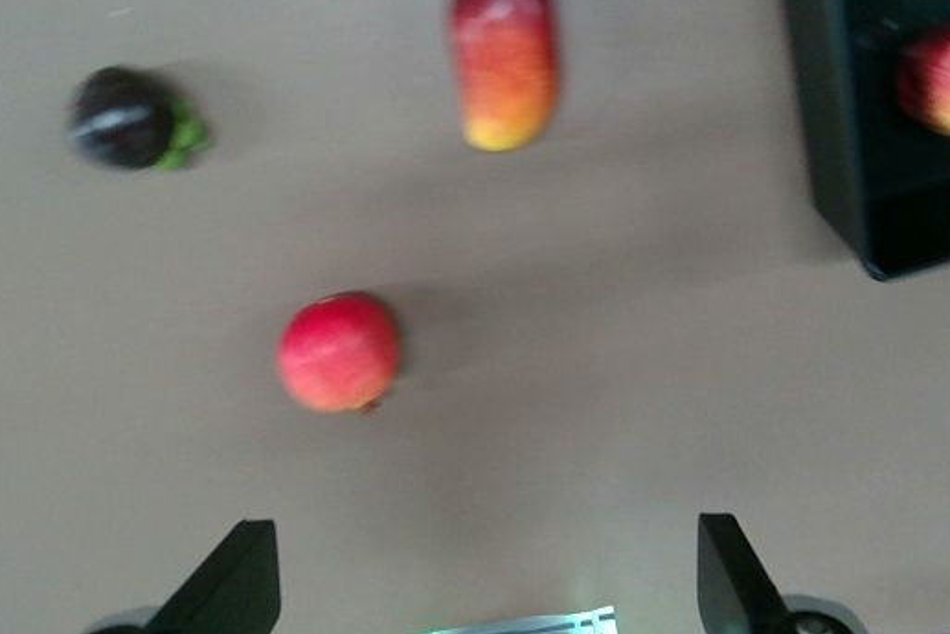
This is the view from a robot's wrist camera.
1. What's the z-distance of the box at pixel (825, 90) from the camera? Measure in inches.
Roughly 16.2in from the viewpoint.
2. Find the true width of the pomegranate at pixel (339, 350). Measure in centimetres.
Close to 8.2cm.
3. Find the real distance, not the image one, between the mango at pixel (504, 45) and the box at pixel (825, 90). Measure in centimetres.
It comes to 18.7cm.
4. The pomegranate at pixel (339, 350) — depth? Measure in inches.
It's 18.1in away.
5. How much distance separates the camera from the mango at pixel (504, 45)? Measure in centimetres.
40.1cm from the camera.
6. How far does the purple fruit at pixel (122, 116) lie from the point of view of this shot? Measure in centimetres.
41.1cm or so.
